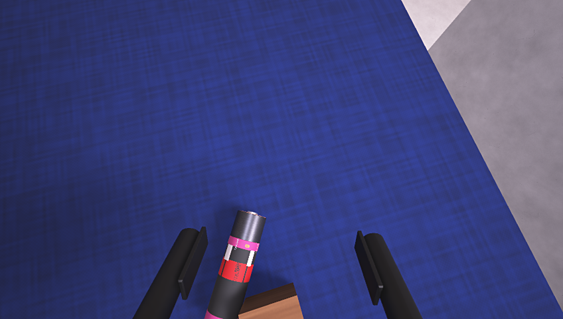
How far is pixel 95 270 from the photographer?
0.17 metres

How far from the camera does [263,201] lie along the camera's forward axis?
186 mm

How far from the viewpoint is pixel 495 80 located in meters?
0.47

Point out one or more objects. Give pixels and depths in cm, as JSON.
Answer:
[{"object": "battery", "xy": [236, 266], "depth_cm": 15.4}]

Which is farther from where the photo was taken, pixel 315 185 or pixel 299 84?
pixel 299 84

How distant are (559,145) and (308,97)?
471 millimetres

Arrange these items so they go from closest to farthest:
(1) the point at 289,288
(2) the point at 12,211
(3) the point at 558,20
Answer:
1. (1) the point at 289,288
2. (2) the point at 12,211
3. (3) the point at 558,20

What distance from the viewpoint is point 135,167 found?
0.19 meters

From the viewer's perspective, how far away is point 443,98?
21.3cm

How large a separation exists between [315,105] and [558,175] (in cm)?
48.8

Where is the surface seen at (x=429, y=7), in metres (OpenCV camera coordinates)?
(0.621, -0.635, 1.026)

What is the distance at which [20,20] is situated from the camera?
22.6 cm

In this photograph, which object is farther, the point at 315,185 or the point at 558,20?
the point at 558,20

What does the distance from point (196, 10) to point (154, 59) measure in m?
0.06

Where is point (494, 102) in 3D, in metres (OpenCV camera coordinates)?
(0.421, -0.113, 0.483)

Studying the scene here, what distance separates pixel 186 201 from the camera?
185mm

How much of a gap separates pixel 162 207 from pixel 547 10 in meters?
0.59

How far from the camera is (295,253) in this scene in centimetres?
17.7
